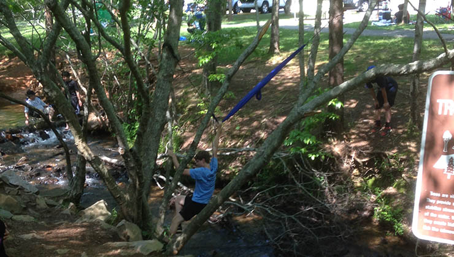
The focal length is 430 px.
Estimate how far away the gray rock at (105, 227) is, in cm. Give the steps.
Edges: (96, 221), (116, 231)
Real size ~ 29.0 cm
Size in pixels = sqrt((116 - 96)**2 + (231 - 221)**2) = 22 px
Depth = focal length * real size / size in pixels = 430 * 29.0 / 22 = 566.8 cm
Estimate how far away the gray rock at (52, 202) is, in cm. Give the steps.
Edges: (43, 198), (58, 203)
Real size ~ 25.6 cm
Size in pixels = sqrt((58 - 43)**2 + (203 - 198)**2) = 16 px
Depth = focal length * real size / size in pixels = 430 * 25.6 / 16 = 688.0 cm
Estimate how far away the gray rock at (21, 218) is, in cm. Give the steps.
Edges: (11, 218), (34, 218)
Real size ~ 31.3 cm
Size in pixels = 34 - 11 = 23 px
Depth = focal length * real size / size in pixels = 430 * 31.3 / 23 = 585.2 cm
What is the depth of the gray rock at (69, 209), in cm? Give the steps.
Edges: (62, 213), (73, 203)
Real size ~ 22.9 cm
Size in pixels = sqrt((73 - 62)**2 + (213 - 203)**2) = 15 px
Depth = focal length * real size / size in pixels = 430 * 22.9 / 15 = 656.5 cm
